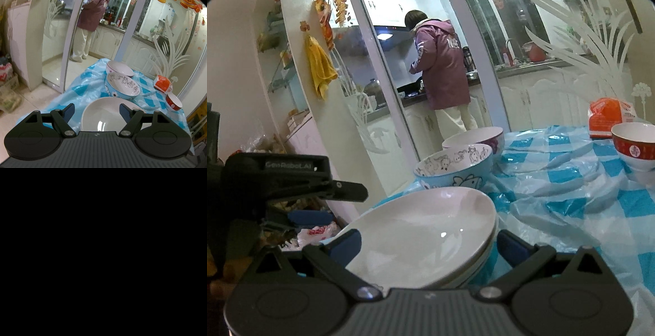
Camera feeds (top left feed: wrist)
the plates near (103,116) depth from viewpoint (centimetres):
20.0
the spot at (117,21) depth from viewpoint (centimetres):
192.1
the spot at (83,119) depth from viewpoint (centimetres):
15.3
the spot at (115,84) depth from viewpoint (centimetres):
30.1
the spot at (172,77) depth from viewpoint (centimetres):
52.8
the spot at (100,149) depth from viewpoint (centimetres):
4.3
